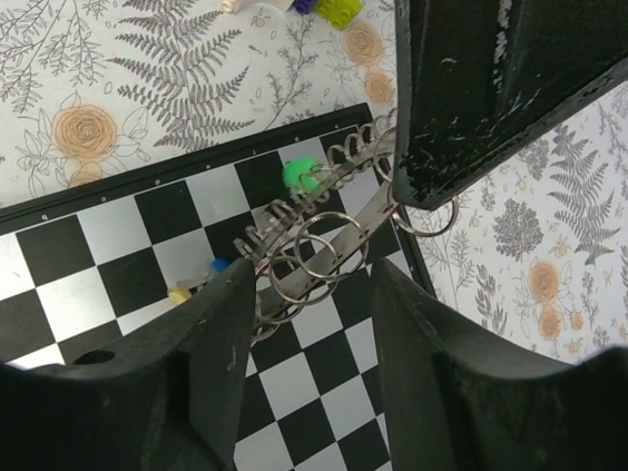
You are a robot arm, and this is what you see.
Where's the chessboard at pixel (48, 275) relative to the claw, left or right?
left

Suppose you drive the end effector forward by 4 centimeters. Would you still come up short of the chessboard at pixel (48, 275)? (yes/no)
yes

